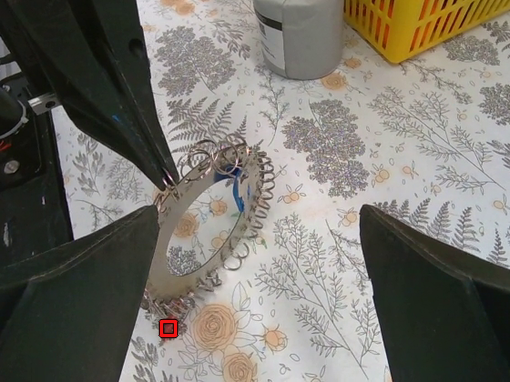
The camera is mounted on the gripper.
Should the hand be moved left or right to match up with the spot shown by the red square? Left.
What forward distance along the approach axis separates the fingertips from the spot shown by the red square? 13 mm.
